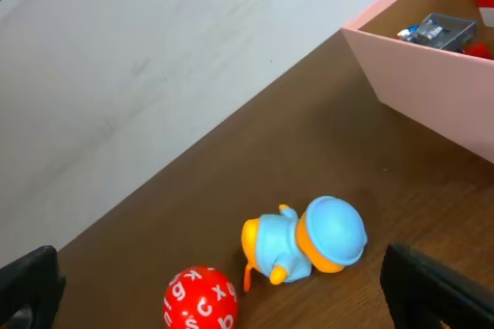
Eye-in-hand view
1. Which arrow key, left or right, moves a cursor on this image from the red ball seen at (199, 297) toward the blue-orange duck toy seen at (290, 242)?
right
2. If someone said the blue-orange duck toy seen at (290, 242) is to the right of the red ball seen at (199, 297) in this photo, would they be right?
yes
